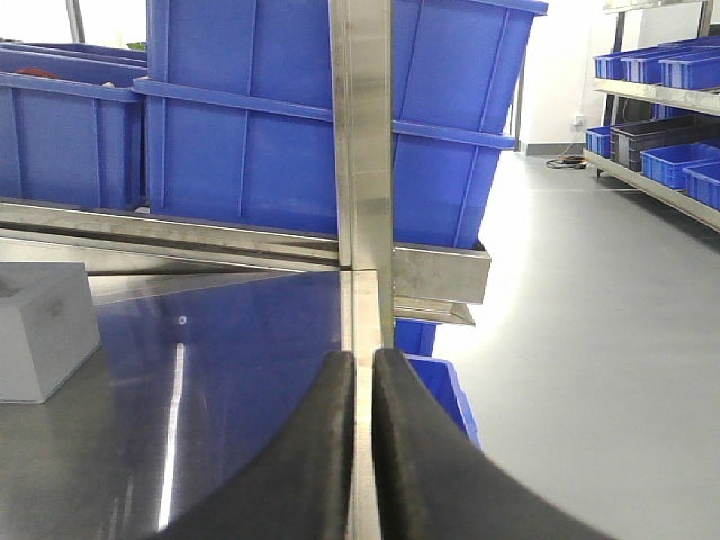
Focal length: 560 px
Which is closer to the camera if you compare the point at column 275, row 145 and the point at column 379, row 345?
=> the point at column 379, row 345
Does the table at column 259, row 360 appear closer to the camera than the point at column 672, row 164 in this picture? True or false?
=> true
depth of the point at column 558, row 394
[mm]
=> 1721 mm
